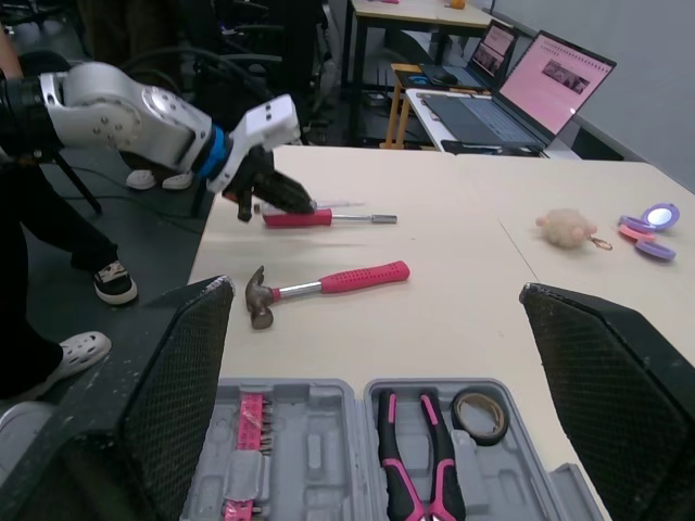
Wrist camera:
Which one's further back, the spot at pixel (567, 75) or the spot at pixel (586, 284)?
The spot at pixel (567, 75)

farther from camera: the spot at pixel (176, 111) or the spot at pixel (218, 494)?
The spot at pixel (176, 111)

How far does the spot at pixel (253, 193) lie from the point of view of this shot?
About 470 millimetres

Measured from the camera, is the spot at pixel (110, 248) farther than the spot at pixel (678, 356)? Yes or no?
Yes

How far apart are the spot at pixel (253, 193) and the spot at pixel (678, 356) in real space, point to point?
About 444 millimetres

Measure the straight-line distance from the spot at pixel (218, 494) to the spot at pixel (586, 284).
About 447 millimetres

